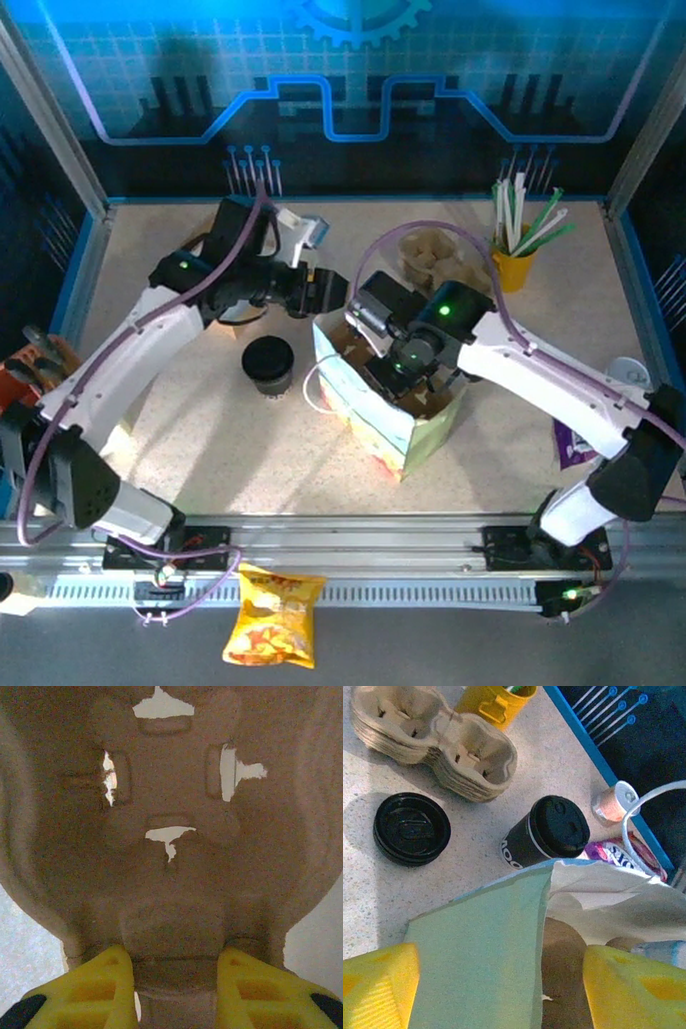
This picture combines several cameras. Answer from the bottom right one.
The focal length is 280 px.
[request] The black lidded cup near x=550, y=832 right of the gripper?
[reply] yes
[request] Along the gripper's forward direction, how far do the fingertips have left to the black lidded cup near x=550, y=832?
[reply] 240 mm
